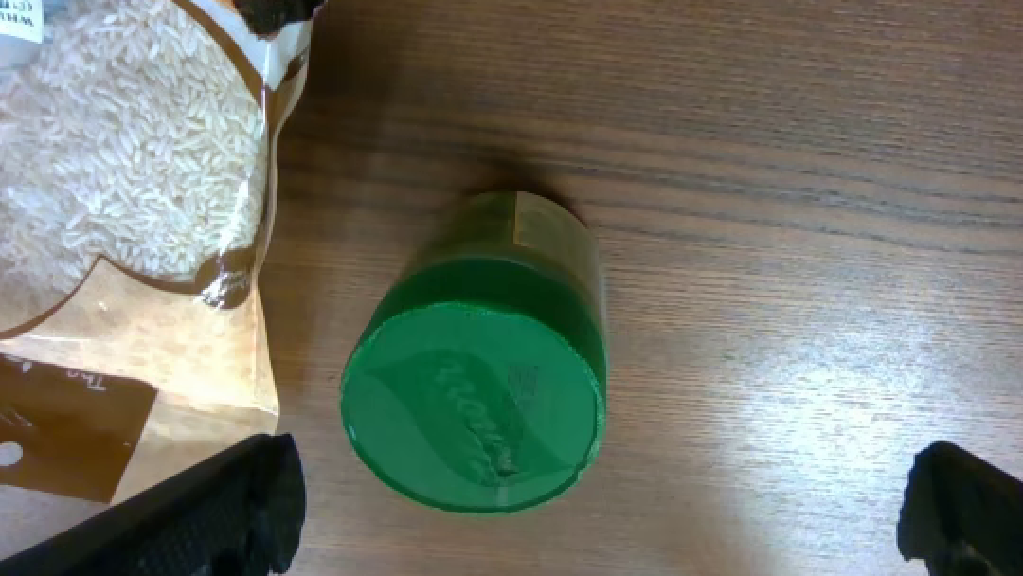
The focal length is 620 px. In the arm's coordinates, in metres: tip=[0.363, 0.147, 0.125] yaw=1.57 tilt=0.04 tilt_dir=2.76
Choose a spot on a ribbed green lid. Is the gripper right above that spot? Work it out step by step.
Ribbed green lid: at (474, 378)
Where the gripper would land: (589, 208)
Offset right in the picture ≈ -0.027 m
Offset up in the picture ≈ -0.015 m
Picture right, in the arm's axes = (cos(yaw), sin(yaw)) = (cos(1.57), sin(1.57)) = (0.001, 1.000)
Picture up, in the arm's axes = (-sin(yaw), cos(yaw)) = (-1.000, 0.001)
Move = offset right * picture right + offset up * picture up = -0.027 * (0.001, 1.000) + (-0.015) * (-1.000, 0.001) = (0.015, -0.027) m
Goal = tip + move = (0.363, 0.147) + (0.015, -0.027) = (0.378, 0.120) m
Distance to move = sqrt(0.015^2 + (-0.027)^2) = 0.031 m
Lined up (within 0.02 m)? 0.031 >= 0.02, so no
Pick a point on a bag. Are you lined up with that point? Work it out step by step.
Bag: at (158, 2)
Where the gripper would land: (589, 208)
Offset right in the picture ≈ -0.118 m
Offset up in the picture ≈ 0.068 m
Picture right, in the arm's axes = (cos(yaw), sin(yaw)) = (cos(1.57), sin(1.57)) = (0.001, 1.000)
Picture up, in the arm's axes = (-sin(yaw), cos(yaw)) = (-1.000, 0.001)
Move = offset right * picture right + offset up * picture up = -0.118 * (0.001, 1.000) + 0.068 * (-1.000, 0.001) = (-0.068, -0.118) m
Goal = tip + move = (0.363, 0.147) + (-0.068, -0.118) = (0.295, 0.029) m
Distance to move = sqrt((-0.068)^2 + (-0.118)^2) = 0.136 m
Lined up (within 0.02 m)? 0.136 >= 0.02, so no
